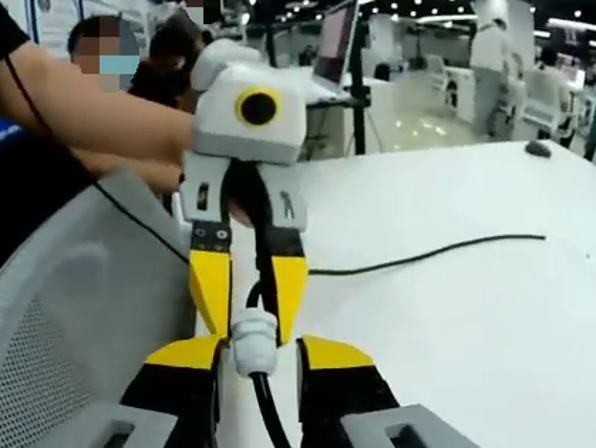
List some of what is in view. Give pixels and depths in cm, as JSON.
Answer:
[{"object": "gland", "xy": [253, 336], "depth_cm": 12.2}]

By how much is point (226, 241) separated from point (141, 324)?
0.173 meters

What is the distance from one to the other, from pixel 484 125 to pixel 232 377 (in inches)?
153.29

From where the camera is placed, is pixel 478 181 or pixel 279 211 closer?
pixel 279 211

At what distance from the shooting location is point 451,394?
217 millimetres

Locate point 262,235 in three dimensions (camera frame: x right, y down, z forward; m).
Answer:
(-0.021, 0.007, 0.178)

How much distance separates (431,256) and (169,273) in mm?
335

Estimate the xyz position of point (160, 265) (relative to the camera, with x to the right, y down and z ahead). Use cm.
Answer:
(-15.8, 5.1, 32.2)

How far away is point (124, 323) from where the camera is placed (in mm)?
235

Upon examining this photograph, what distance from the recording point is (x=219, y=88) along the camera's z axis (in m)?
0.169

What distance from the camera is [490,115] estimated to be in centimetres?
295.9

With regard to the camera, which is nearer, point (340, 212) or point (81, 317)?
point (81, 317)

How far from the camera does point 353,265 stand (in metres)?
0.384

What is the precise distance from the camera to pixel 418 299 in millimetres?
322

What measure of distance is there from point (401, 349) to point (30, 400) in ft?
1.037

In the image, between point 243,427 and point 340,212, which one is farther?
point 340,212

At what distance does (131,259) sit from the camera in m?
0.281

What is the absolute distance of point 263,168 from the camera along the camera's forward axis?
0.673ft
